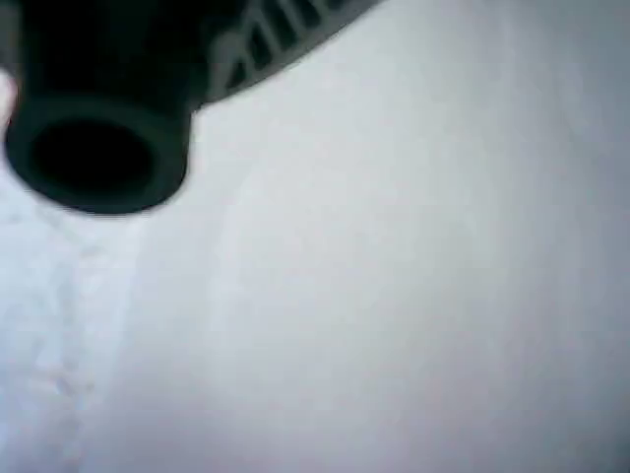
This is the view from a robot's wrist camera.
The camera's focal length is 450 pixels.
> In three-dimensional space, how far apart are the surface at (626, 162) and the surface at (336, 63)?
Approximately 12.3 cm.
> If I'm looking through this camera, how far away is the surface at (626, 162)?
Approximately 18.0 cm.
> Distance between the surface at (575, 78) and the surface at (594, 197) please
Approximately 5.1 cm.
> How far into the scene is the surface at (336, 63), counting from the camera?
Approximately 16.8 cm.
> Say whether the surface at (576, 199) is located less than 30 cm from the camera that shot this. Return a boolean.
True
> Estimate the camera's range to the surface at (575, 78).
Approximately 16.7 cm.
